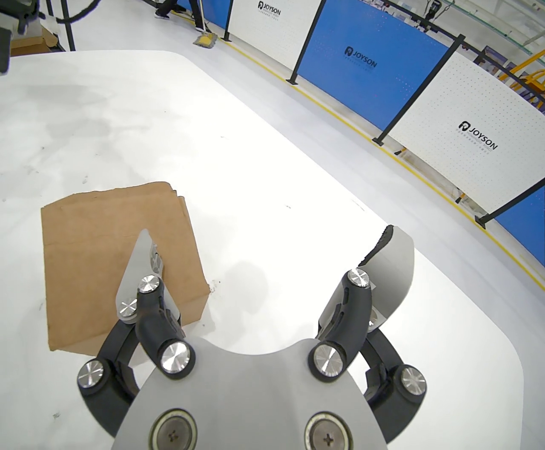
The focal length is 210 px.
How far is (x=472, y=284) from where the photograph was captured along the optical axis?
55.76 inches

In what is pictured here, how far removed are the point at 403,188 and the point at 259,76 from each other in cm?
203.6

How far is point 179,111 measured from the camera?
36.9cm

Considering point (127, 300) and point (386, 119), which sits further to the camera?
point (386, 119)

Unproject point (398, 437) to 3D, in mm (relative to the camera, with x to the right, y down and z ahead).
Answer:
(138, 205, 173)

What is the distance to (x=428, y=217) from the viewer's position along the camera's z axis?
5.661 feet

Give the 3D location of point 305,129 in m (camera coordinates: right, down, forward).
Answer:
(0.460, -0.903, 1.928)

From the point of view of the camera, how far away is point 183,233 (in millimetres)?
138

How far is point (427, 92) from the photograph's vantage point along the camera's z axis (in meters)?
1.858

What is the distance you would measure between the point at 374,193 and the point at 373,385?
1888 mm

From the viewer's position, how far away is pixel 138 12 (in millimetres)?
2436

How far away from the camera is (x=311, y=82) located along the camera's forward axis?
2468 mm

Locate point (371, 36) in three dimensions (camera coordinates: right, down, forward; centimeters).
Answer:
(119.2, -192.6, 189.3)

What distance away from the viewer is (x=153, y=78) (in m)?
0.410

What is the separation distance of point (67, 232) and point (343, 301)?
0.486 feet

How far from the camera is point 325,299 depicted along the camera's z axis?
23.7 centimetres

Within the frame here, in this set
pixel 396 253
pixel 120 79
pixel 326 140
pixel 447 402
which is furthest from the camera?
pixel 326 140

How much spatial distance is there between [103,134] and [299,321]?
35.8cm

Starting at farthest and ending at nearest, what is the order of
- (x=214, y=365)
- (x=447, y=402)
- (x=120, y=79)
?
(x=120, y=79)
(x=447, y=402)
(x=214, y=365)

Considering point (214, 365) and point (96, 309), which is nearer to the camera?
point (214, 365)

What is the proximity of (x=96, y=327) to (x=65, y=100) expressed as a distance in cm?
38.8

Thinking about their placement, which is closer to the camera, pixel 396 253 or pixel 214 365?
pixel 214 365

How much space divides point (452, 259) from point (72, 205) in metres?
2.206
